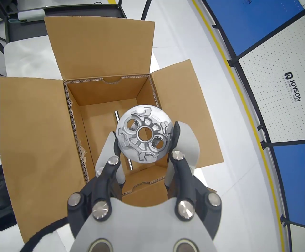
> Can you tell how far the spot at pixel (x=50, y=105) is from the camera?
23.3 cm
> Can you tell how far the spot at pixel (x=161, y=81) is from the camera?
34.0 cm
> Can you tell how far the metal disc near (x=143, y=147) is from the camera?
10.6 cm
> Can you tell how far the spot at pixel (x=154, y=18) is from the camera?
153.2 cm
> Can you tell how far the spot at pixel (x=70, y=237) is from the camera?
32.8 cm
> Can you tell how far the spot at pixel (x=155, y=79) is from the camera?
34.2 cm
